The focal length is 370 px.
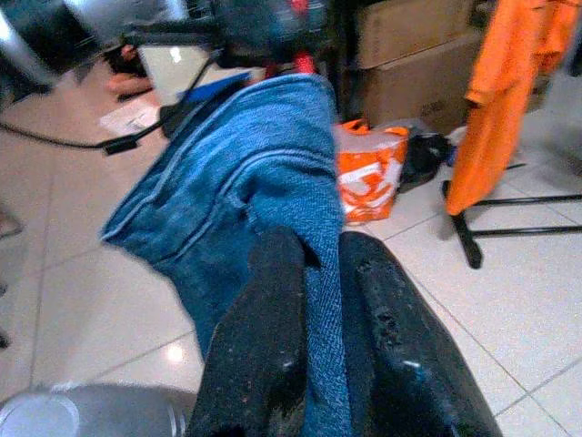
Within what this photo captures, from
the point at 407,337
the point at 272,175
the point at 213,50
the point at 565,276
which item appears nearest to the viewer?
the point at 407,337

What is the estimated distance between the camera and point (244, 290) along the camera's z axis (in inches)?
2.84

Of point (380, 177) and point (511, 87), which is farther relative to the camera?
point (380, 177)

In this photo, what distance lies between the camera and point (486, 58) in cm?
75.6

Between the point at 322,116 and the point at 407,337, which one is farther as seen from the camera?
the point at 322,116

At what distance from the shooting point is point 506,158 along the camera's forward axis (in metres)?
1.00

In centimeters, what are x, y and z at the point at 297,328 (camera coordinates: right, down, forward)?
(0.1, 1.9, 6.2)

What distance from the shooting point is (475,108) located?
0.86m

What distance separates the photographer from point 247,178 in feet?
0.40

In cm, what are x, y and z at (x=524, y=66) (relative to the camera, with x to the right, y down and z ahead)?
(50.2, -31.6, 79.1)

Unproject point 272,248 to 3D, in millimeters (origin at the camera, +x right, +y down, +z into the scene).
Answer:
(-4, 8, 83)

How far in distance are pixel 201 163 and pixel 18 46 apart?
0.729 feet

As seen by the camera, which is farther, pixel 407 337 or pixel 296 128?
pixel 296 128

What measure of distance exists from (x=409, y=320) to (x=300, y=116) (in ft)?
0.30

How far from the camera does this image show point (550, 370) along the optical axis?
0.84 metres

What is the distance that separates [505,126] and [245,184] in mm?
982

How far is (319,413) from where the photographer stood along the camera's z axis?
8.0cm

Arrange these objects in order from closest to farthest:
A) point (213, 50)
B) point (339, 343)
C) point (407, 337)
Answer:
1. point (407, 337)
2. point (339, 343)
3. point (213, 50)

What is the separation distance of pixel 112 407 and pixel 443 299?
0.88 m

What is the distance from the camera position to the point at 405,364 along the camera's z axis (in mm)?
57

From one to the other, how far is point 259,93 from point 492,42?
0.79m

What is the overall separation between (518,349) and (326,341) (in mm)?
1008

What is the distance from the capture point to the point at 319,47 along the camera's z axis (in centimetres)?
20.3
